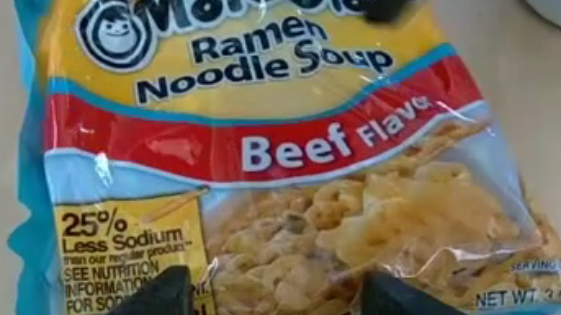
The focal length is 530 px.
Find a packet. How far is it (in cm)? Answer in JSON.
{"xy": [264, 146], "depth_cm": 12.2}
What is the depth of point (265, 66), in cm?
13.0
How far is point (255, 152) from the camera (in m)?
0.122
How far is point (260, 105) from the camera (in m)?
0.126
